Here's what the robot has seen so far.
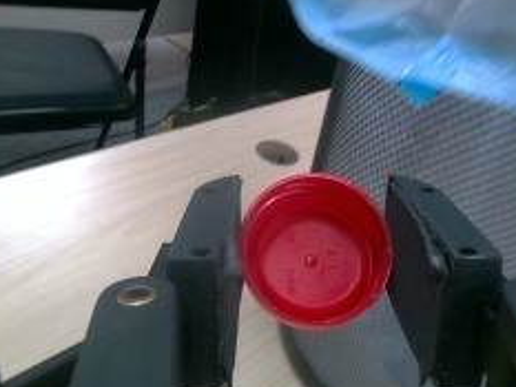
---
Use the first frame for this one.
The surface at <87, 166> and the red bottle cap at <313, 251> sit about 38.6 cm from each other.
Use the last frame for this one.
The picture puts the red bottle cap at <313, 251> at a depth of 9.5 cm.
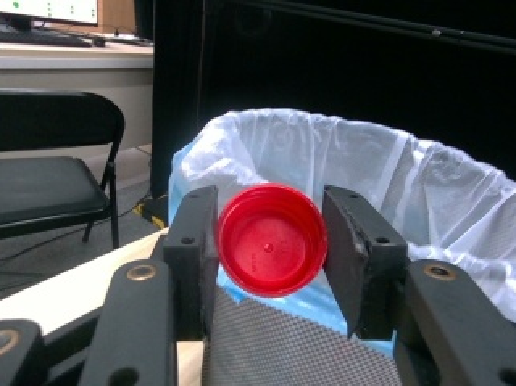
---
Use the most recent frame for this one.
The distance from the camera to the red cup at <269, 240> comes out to 10.0 cm.
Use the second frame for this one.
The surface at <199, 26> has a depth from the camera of 142.7 cm.
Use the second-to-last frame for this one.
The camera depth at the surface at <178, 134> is 52.3 cm.
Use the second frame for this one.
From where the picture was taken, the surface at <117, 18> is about 195.9 cm away.
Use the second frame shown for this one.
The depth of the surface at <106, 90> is 155.9 cm.
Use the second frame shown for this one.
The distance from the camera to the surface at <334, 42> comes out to 129.9 cm.
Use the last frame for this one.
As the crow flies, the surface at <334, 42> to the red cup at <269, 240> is 135.6 cm.
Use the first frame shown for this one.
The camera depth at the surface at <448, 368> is 7.8 cm.
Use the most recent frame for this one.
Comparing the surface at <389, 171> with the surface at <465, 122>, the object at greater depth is the surface at <465, 122>.
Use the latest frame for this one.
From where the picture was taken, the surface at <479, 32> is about 107.3 cm away.
